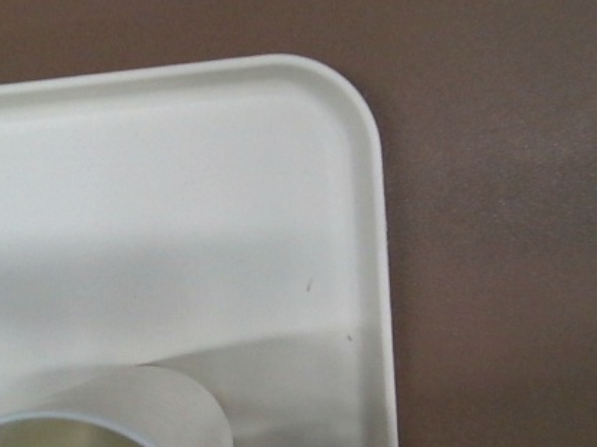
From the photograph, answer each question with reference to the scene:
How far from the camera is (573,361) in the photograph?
0.194 m

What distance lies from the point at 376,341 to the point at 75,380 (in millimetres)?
107

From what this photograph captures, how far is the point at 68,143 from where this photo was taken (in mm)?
191

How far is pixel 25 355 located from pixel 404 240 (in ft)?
0.463

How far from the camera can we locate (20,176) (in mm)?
191

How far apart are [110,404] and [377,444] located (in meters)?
0.094

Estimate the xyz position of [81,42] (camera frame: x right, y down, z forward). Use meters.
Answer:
(-0.076, -0.064, 0.194)

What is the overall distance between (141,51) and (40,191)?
0.199 feet

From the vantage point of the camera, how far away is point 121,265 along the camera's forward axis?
19.0 cm

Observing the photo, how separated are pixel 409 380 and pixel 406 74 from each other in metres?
0.104

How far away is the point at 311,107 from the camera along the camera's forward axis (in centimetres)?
18.9

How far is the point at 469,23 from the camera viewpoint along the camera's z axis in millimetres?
195

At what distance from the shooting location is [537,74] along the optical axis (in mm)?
195

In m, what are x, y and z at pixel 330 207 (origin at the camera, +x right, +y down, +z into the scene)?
(0.010, -0.005, 0.190)

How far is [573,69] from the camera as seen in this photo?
195 millimetres

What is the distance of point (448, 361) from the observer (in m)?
0.194

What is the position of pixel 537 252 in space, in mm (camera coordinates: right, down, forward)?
(80, 10, 194)

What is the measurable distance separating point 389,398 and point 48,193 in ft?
0.449
